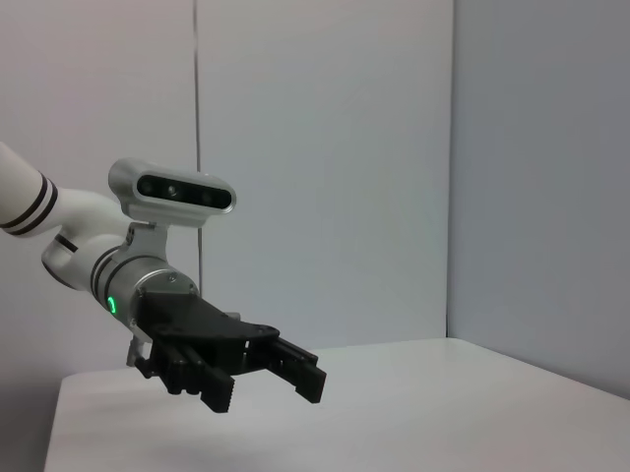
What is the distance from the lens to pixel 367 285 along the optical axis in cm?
91.5

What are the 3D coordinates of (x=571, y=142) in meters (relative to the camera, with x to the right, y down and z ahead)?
(0.293, -0.112, 0.706)

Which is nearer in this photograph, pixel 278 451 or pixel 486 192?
pixel 278 451

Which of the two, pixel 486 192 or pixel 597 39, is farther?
pixel 486 192

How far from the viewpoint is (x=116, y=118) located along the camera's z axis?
0.76m

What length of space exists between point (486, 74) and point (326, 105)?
23.2 centimetres

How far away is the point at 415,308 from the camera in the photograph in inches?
37.57

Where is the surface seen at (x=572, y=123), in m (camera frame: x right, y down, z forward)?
(0.292, -0.133, 0.702)

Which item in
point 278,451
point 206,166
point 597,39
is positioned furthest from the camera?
point 206,166

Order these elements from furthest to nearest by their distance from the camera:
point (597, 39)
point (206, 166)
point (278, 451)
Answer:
point (206, 166)
point (597, 39)
point (278, 451)

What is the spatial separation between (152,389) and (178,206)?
34.4 cm

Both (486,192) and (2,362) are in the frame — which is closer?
(2,362)

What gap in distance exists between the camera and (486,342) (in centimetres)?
89.1

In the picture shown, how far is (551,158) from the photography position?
2.428ft

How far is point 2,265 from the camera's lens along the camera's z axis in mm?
696

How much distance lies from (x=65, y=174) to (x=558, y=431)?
0.62 metres

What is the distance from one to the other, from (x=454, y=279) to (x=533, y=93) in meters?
0.33

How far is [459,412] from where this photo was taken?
1.931 ft

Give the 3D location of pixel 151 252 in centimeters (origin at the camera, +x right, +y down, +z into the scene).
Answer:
(-12.8, 1.1, 45.0)

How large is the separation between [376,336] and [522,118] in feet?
1.26

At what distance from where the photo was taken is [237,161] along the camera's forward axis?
2.692 feet

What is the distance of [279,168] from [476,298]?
0.36m

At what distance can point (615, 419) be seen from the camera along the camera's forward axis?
0.57m
